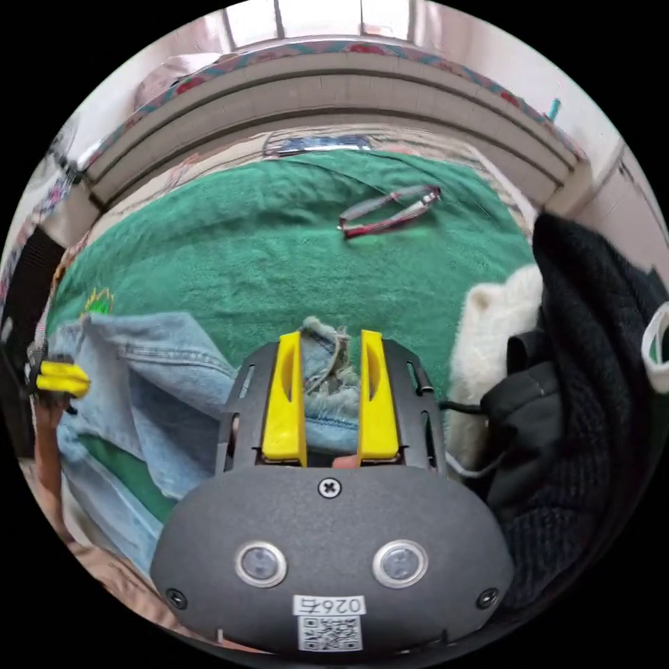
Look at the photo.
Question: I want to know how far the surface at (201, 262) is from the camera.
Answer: About 211 mm.

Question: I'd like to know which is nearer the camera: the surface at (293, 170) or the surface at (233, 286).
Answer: The surface at (233, 286) is nearer the lens.

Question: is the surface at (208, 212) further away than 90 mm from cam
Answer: yes

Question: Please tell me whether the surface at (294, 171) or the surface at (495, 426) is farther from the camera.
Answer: The surface at (294, 171) lies farther out.

